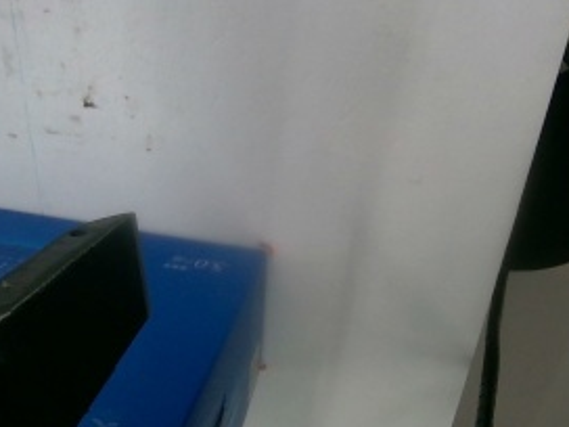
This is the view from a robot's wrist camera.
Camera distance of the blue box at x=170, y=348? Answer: 20.4 cm
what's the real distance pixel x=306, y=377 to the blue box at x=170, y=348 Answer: 15.1 cm
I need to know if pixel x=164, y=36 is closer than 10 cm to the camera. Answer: no
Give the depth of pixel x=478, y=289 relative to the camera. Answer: 27.7 cm
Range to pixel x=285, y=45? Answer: 24.4 cm
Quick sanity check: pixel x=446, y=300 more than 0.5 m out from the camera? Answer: no
